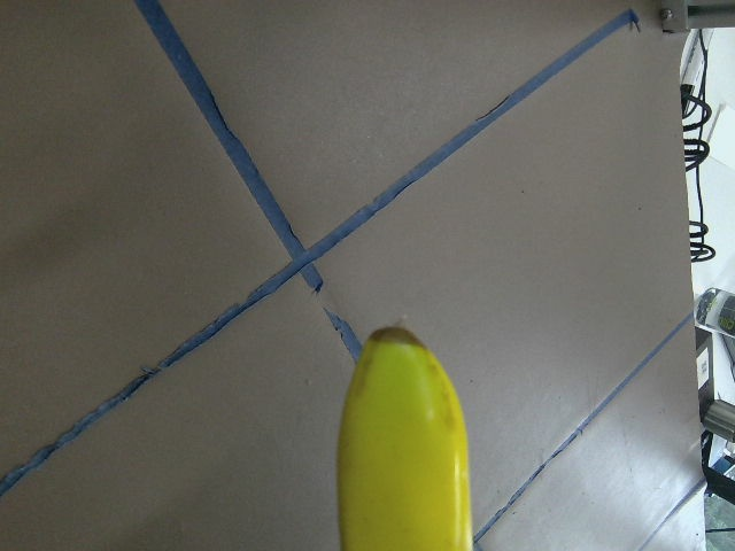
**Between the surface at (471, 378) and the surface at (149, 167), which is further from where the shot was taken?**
surface at (471, 378)

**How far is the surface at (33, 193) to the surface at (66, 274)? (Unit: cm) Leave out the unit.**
4.2

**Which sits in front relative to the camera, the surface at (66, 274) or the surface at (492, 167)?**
surface at (66, 274)

